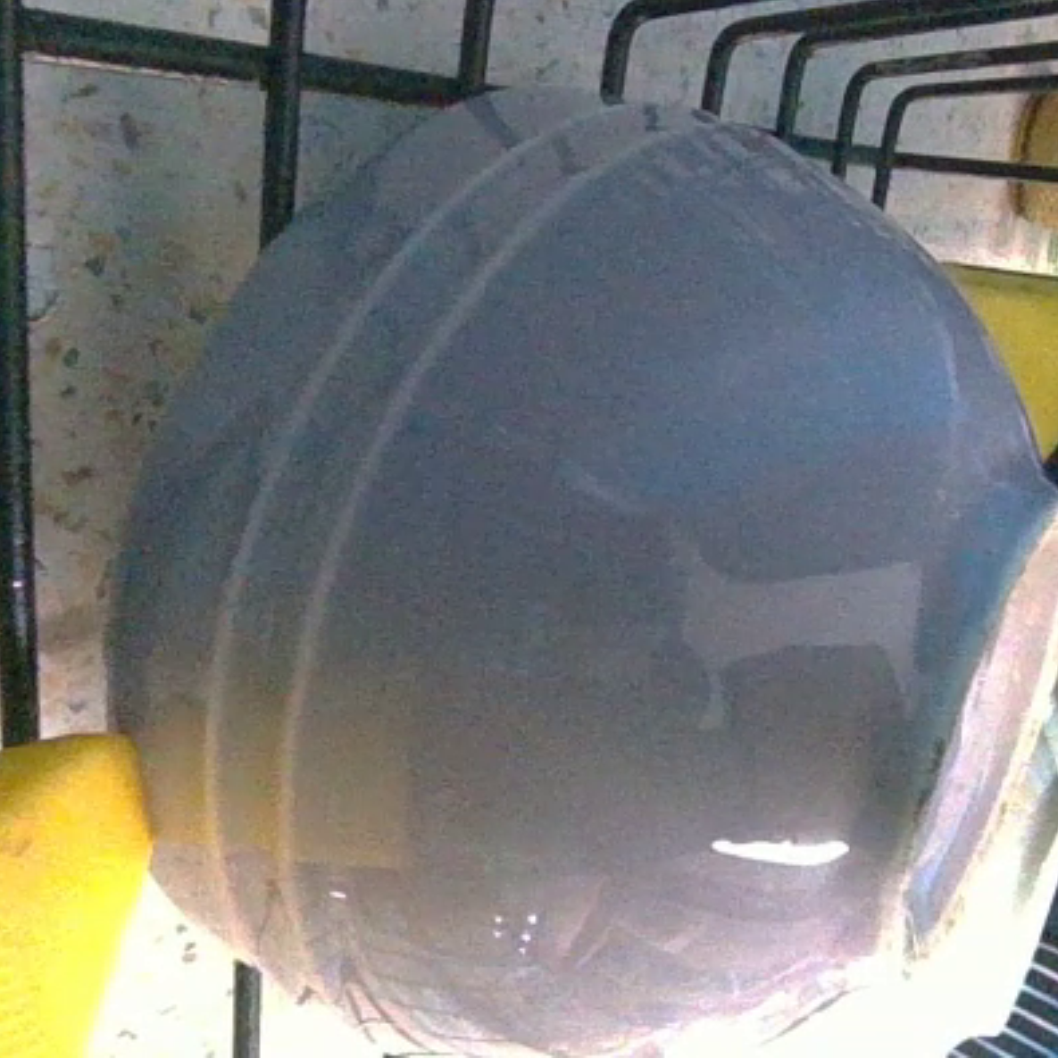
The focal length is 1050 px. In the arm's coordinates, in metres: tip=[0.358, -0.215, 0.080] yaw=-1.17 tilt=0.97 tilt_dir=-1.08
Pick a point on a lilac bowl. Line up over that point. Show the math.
Lilac bowl: at (561, 579)
Spot straight below the gripper: (627, 796)
Offset right in the picture ≈ -0.002 m
Offset up in the picture ≈ 0.021 m
Picture right, in the arm's axes = (cos(yaw), sin(yaw)) = (cos(-1.17), sin(-1.17)) = (0.390, -0.921)
Picture up, in the arm's axes = (-sin(yaw), cos(yaw)) = (0.921, 0.390)
Move = offset right × picture right + offset up × picture up = -0.002 × (0.390, -0.921) + 0.021 × (0.921, 0.390) = (0.019, 0.010) m
New position = tip + move = (0.358, -0.215) + (0.019, 0.010) = (0.377, -0.205) m
Length of the move = √(0.019² + 0.010²) = 0.021 m
Lined up before the move (within 0.02 m)? 0.021 ≥ 0.02, so no
